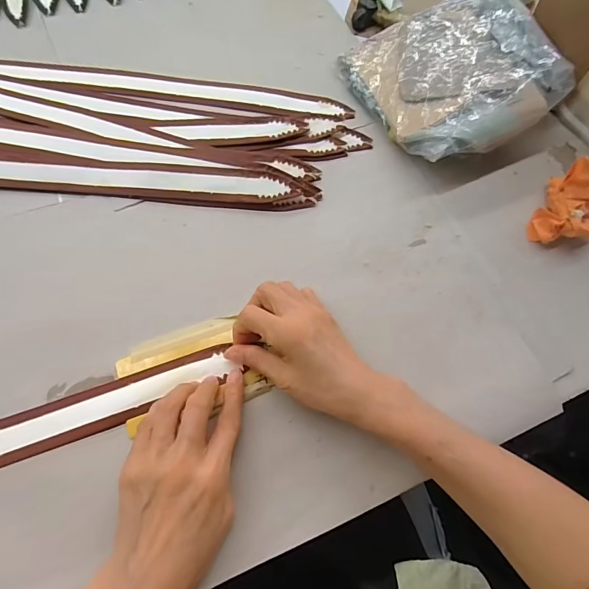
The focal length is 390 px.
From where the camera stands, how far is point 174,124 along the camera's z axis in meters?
0.447

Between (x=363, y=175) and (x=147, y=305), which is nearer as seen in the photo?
(x=147, y=305)

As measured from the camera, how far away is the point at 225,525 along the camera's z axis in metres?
0.281

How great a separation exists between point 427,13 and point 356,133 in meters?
0.205

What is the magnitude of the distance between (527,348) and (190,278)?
1.058ft

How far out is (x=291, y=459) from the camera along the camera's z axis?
315 mm

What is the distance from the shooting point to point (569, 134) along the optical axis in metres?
0.473

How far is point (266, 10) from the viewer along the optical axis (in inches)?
21.32

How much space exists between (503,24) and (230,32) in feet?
1.150

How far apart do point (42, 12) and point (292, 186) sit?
0.429 m

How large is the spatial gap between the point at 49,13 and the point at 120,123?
0.232 m

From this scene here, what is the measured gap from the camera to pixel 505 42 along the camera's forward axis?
0.439 meters

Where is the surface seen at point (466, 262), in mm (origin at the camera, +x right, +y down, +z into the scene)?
(176, -33, 396)

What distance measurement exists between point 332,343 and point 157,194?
0.248 metres

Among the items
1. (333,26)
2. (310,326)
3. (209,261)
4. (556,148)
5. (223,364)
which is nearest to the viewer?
(310,326)

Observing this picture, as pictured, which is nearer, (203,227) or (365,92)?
(203,227)

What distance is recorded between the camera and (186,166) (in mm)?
415

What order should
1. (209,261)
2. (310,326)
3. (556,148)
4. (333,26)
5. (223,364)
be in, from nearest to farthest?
1. (310,326)
2. (223,364)
3. (209,261)
4. (556,148)
5. (333,26)

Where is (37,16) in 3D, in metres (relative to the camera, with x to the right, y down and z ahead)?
(-0.333, -0.362, 0.514)

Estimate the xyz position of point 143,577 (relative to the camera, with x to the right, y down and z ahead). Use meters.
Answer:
(-0.089, 0.168, 0.246)

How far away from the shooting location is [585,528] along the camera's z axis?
0.823 ft

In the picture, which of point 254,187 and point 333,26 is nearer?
point 254,187

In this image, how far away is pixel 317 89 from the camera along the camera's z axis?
49.4 centimetres
